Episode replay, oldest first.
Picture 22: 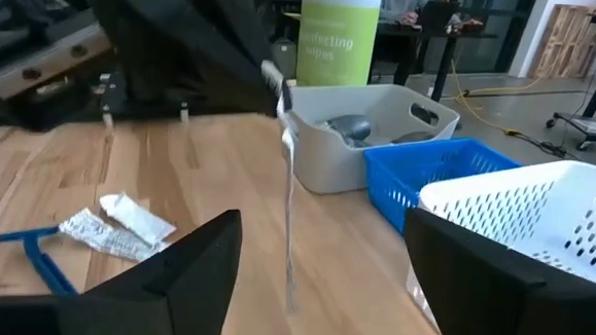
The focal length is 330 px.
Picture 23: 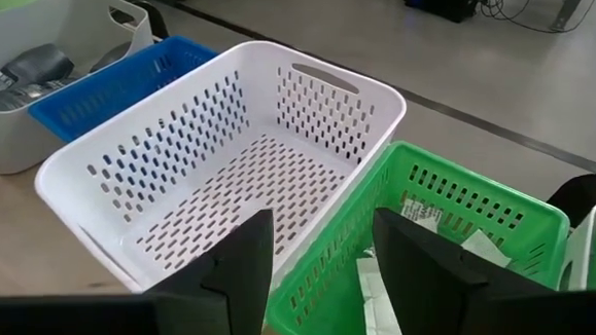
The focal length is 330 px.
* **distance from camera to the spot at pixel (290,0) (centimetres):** 266
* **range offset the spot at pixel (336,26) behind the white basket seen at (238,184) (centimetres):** 209
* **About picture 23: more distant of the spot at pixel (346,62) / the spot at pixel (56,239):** spot at pixel (346,62)
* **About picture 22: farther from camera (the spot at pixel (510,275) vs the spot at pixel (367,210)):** spot at pixel (367,210)
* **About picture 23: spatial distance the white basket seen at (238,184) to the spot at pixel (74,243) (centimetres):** 13
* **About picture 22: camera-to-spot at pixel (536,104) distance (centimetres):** 376
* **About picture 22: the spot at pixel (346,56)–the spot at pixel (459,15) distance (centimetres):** 291
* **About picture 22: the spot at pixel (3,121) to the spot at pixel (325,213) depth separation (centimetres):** 10
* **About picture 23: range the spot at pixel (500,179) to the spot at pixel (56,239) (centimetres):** 160
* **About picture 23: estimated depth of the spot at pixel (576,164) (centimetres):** 149
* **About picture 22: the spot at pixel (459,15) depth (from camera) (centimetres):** 279
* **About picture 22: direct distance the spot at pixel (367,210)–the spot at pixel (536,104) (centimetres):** 438
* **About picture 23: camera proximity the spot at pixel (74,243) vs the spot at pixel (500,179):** spot at pixel (74,243)
